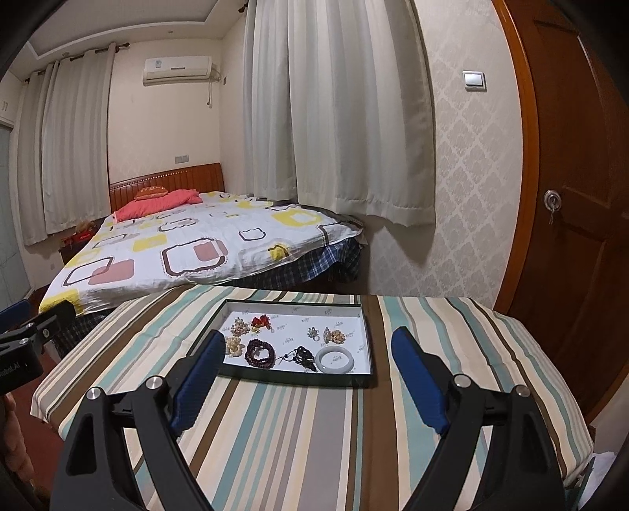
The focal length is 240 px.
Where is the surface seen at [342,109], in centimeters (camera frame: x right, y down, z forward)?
(16.4, -73.2, 91.3)

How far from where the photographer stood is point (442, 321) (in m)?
0.499

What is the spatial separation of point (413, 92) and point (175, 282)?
1113 mm

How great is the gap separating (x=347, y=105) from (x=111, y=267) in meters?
1.215

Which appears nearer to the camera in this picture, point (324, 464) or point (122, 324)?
point (324, 464)

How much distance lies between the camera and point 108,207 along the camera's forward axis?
6.118ft

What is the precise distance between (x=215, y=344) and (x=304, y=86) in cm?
139.4

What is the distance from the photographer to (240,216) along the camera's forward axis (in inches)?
52.05

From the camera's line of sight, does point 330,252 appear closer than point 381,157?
No

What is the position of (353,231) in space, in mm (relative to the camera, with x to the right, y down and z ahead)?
(228, -186, 1147)

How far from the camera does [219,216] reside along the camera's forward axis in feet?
4.607

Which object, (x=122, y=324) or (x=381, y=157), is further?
(x=381, y=157)

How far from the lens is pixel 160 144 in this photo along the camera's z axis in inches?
82.98

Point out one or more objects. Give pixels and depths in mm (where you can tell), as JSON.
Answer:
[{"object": "tray", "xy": [365, 345], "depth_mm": 444}, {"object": "pale bangle", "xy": [334, 359]}, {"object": "striped tablecloth", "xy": [315, 431], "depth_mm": 291}, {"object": "red charm", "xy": [262, 322], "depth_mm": 532}]

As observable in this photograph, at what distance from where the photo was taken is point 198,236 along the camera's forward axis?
101.0 centimetres

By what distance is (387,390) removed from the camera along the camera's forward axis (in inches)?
13.81

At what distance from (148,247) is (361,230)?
101.2 cm

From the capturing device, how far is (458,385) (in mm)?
66
